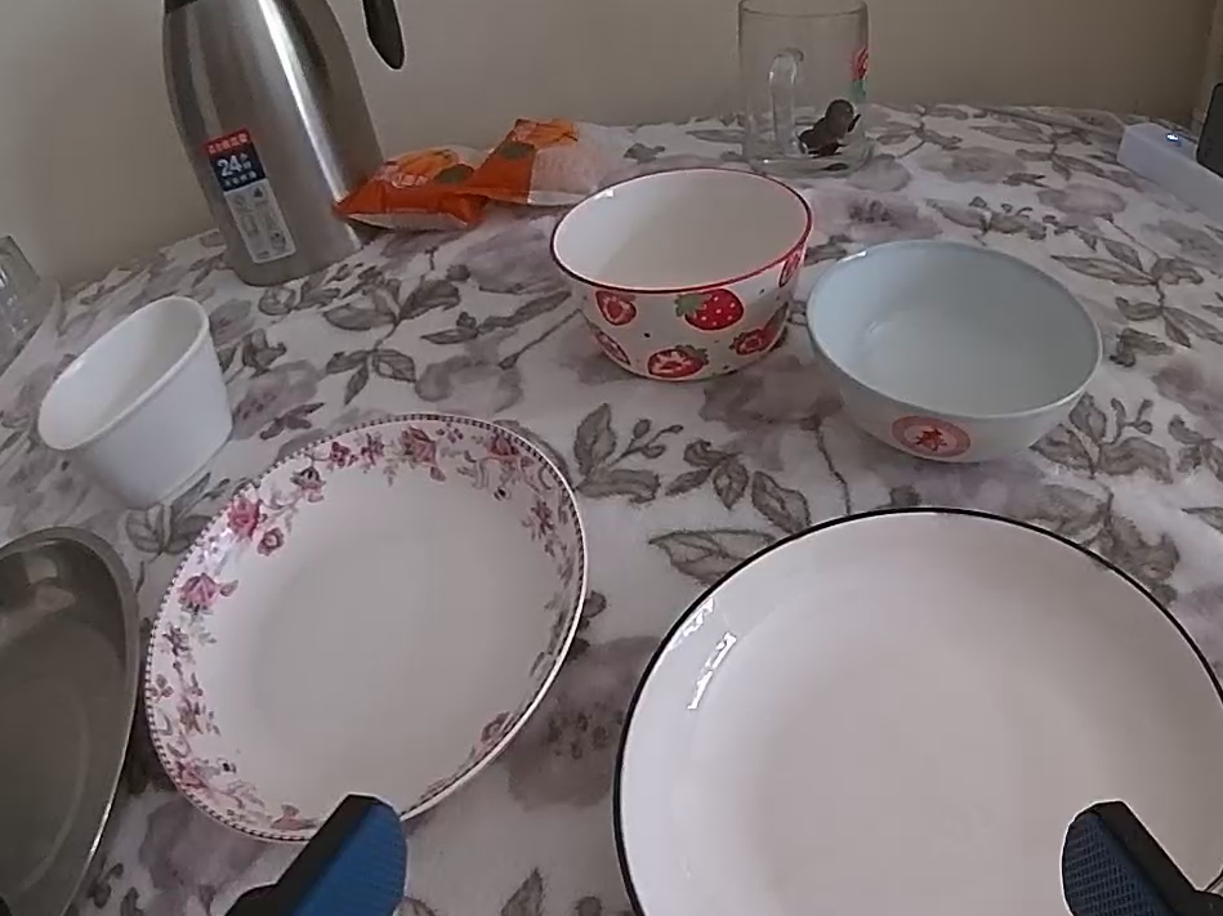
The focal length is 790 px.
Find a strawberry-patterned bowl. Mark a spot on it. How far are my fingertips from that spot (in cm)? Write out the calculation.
Where the fingertips would meet: pixel (733, 789), depth ≈ 12.9 cm
Strawberry-patterned bowl: pixel (681, 264), depth ≈ 38.3 cm
Ahead = object depth − fingertip depth = 38.3 − 12.9 = 25.4 cm
Right of the fingertips ≈ -2.4 cm
Down from the fingertips ≈ -19.3 cm
Distance = √(ahead² + right² + down²) = √(25.4² + (-2.4)² + (-19.3)²) = 32.0 cm
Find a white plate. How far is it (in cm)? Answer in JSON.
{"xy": [866, 741], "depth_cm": 23.6}
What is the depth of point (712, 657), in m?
0.237
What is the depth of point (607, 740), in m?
0.245
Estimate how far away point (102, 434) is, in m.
0.279
